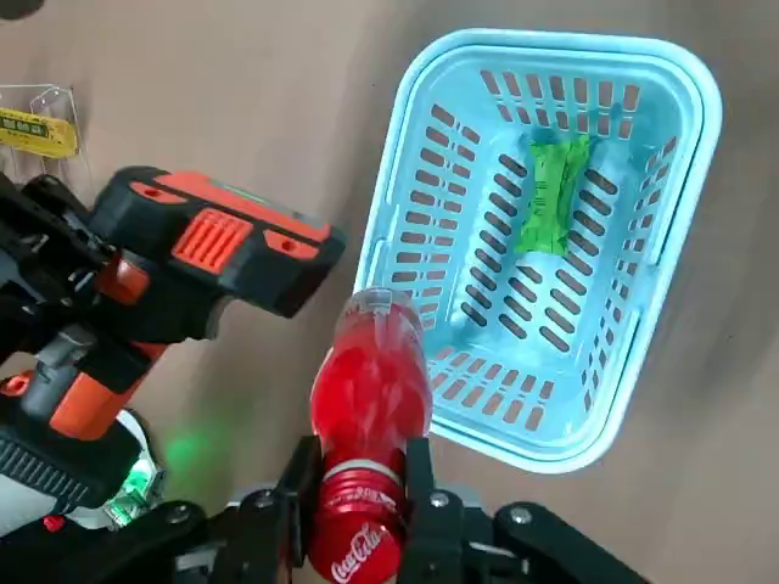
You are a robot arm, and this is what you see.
If the red cola bottle at column 371, row 400 is dragged toward the green snack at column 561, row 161, which side of the red cola bottle at column 371, row 400 leads, left or right?
Right
Would the centre of the photo get closer to the blue basket at column 537, row 337 if the blue basket at column 537, row 337 were nudged slightly leftward?
Yes
If the green snack were packed so it is in the same image column as the red cola bottle at column 371, row 400, would that mean pushing it right?
No
Applying a synthetic depth-of-field filter focused right near the lens, which would lose more detail, the red cola bottle at column 371, row 400 or the green snack?
The green snack
In a coordinate system for this image where y increases upward, would the green snack get a higher y value than the red cola bottle at column 371, row 400?
Yes
